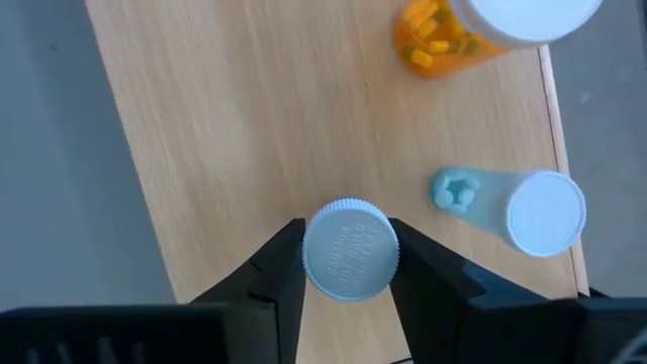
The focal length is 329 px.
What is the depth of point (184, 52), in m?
0.143
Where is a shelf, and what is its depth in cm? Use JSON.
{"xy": [253, 132], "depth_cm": 14.9}
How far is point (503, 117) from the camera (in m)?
0.157
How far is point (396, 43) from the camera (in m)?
0.149
